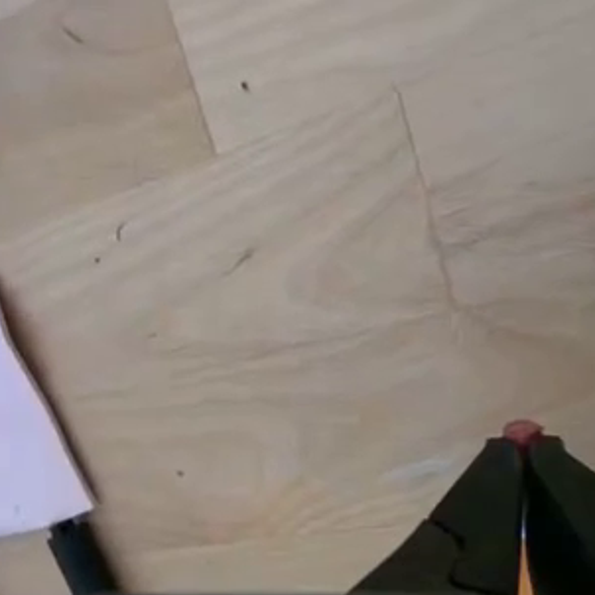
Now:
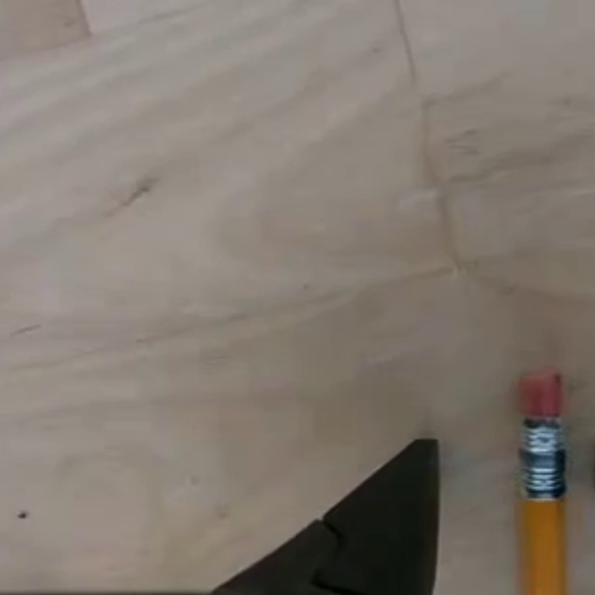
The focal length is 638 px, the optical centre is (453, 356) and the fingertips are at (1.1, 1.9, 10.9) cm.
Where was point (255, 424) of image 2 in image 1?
[320, 419]
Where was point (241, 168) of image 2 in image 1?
[307, 240]
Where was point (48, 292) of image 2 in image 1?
[193, 324]
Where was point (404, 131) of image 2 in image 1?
[414, 210]
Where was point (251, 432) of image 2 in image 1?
[317, 425]
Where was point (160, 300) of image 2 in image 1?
[258, 331]
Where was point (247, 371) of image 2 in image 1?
[314, 381]
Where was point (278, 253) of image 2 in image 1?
[332, 299]
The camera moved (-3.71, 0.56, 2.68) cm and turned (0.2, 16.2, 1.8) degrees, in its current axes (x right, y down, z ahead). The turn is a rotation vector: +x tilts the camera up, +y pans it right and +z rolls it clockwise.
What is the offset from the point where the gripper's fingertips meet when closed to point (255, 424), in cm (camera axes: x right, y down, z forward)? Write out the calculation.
In image 1: (320, 419)
Lens distortion: small
Corrected for the turn = (320, 419) rotated by (-0.2, -16.2, -1.8) degrees = (116, 436)
Parallax in x = 116 - 255 = -139 px
Pixels from centre = 116 - 453 = -337 px
Depth = (focal length * move right - pixels from centre * move ahead) / parallax = (638 * (-3.71) - (-337) * 2.68) / (-139) = (-2366.98 - (-903.16)) / (-139) = -1463.82 / (-139) = 10.5 cm
Right of the camera = (x - centre x) * depth / focal length = (255 - 453) * 10.5 / 638 = -3.3 cm
Down from the camera = (y - centre y) * depth / focal length = (424 - 356) * 10.5 / 638 = 1.1 cm
Offset = (right, down, depth) - fingertips = (-3.3, 1.1, 10.5) - (1.1, 1.9, 10.9) = (-4.4, -0.8, -0.4) cm
Would closing now pinch that exact spot? maybe
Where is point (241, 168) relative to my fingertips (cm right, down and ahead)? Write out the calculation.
In image 1: (307, 240)
Lens distortion: small
Corrected for the turn = (307, 240) rotated by (-0.2, -16.2, -1.8) degrees = (94, 237)
Parallax in x = 94 - 241 = -147 px
Pixels from centre = 94 - 453 = -359 px
Depth = (focal length * move right - pixels from centre * move ahead) / parallax = (638 * (-3.71) - (-359) * 2.68) / (-147) = (-2366.98 - (-962.12)) / (-147) = -1404.86 / (-147) = 9.6 cm
Right of the camera = (x - centre x) * depth / focal length = (241 - 453) * 9.6 / 638 = -3.2 cm
Down from the camera = (y - centre y) * depth / focal length = (168 - 356) * 9.6 / 638 = -2.8 cm
Offset = (right, down, depth) - fingertips = (-3.2, -2.8, 9.6) - (1.1, 1.9, 10.9) = (-4.3, -4.7, -1.3) cm
Would closing now pinch that exact spot? no
